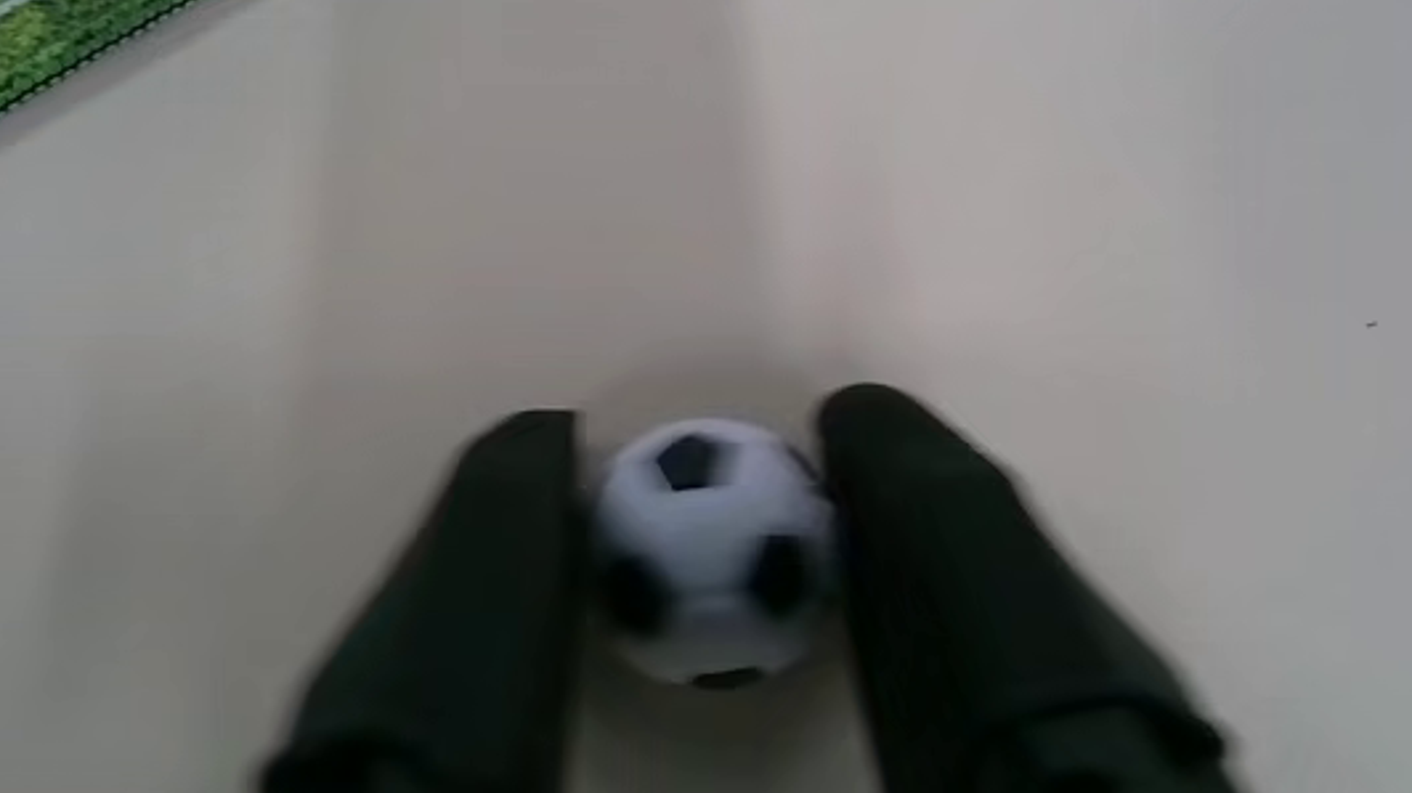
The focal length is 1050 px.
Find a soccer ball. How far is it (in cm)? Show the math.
Pixel: (715, 547)
Opposite edges: (705, 421), (727, 685)
Apparent size = sqrt((727 - 705)**2 + (685 - 421)**2) = 265 px
Actual size ~ 2.1 cm
Distance from the camera = focal length * actual size / apparent size = 1050 * 2.1 / 265 = 8.3 cm
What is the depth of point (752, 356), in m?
0.108
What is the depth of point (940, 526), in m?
0.071
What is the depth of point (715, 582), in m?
0.079
